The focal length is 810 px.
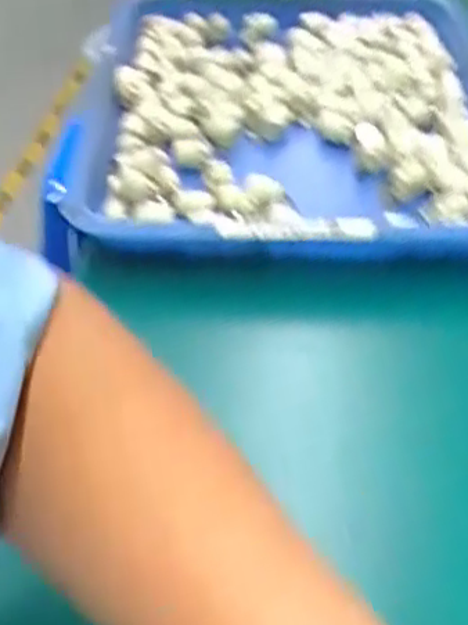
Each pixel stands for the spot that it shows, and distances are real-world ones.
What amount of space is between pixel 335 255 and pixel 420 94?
0.25 m

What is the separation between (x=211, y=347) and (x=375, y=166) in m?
0.20

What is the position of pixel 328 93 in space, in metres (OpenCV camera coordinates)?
(0.083, -0.192, 0.722)

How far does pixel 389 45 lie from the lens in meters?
0.77

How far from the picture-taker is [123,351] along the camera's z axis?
279mm

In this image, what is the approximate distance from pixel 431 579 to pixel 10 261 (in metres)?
0.30

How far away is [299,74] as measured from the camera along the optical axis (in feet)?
2.37

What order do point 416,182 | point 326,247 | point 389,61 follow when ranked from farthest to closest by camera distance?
point 389,61, point 416,182, point 326,247

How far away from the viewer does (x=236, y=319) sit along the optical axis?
0.54 metres

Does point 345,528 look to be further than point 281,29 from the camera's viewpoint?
No

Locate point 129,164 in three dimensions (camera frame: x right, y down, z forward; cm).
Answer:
(-7.8, -10.9, 60.1)

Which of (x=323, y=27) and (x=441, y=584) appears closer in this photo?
(x=441, y=584)

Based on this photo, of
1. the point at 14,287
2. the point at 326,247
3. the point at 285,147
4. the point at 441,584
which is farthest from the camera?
the point at 285,147

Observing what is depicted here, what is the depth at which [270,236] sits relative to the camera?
51.9 centimetres

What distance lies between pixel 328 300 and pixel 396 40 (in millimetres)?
353

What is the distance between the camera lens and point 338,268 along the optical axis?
52.5 cm

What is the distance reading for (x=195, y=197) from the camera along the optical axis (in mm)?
576

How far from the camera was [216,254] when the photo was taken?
0.53 m

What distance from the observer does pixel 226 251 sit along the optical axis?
0.53m

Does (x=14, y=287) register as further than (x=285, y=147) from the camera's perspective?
No

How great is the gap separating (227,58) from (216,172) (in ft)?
0.60

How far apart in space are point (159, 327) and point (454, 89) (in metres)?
0.36

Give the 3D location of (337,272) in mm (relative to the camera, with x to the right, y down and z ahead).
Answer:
(66, -26, 525)
